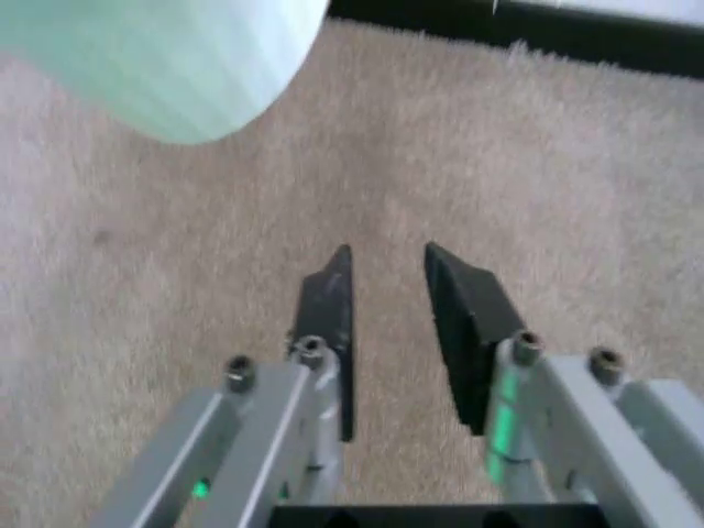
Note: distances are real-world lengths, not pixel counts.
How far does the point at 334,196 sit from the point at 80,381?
28.5cm

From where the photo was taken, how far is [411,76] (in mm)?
474

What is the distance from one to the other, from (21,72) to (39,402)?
35.5cm

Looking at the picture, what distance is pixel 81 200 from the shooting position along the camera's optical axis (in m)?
0.405

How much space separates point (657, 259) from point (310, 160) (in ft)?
1.295

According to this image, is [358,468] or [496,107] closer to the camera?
[358,468]

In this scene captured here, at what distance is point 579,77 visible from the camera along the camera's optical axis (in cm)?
47.3

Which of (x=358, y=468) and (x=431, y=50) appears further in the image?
(x=431, y=50)

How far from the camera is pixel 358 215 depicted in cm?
40.2

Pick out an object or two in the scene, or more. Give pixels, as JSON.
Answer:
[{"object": "trash bin", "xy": [165, 59]}]

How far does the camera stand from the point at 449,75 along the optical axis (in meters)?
0.475

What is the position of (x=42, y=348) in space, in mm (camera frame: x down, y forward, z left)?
(59, 346, 299)

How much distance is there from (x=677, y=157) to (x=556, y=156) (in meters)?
0.147

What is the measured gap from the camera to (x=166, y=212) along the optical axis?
40.0cm

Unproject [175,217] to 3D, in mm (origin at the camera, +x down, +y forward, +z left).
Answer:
(-42, 398, 193)

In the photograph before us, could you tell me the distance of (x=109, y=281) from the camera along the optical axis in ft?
1.216

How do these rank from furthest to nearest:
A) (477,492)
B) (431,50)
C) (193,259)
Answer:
(431,50), (193,259), (477,492)

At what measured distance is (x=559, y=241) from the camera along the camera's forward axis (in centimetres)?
39.5
